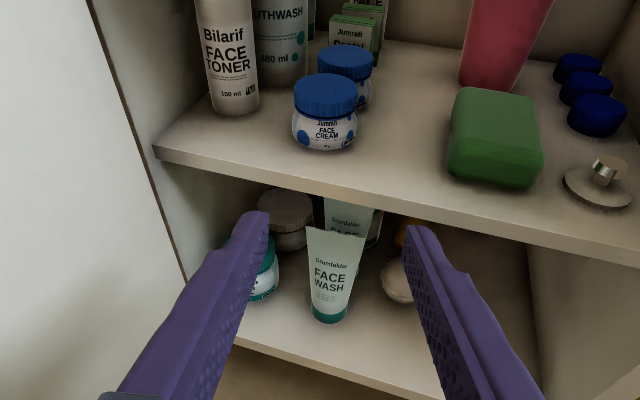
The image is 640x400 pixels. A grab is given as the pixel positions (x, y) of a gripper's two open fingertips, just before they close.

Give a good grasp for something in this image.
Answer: [[435, 132], [545, 168]]

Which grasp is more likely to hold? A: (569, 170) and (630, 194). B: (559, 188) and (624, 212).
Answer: A

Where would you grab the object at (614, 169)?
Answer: [[568, 171], [629, 198]]

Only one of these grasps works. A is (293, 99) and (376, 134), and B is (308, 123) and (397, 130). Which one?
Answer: A

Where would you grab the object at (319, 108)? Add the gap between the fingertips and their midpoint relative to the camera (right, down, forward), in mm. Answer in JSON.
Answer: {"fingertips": [[280, 119], [368, 122]], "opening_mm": 75, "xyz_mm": [4, -67, 330]}

